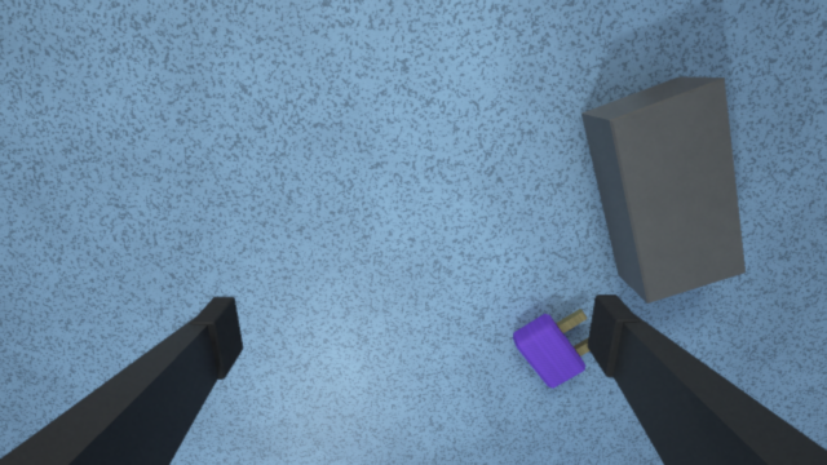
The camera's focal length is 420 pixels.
**Determine if the point at (x=354, y=379) is positioned left of the end effector.**
Yes.

**Determine if the plug is positioned left of the end effector.**
No.

**Determine if the block is positioned left of the end effector.**
No.

**Determine if the point at (x=25, y=208) is positioned left of the end effector.**
Yes.

**Determine if the point at (x=23, y=375) is positioned left of the end effector.**
Yes.

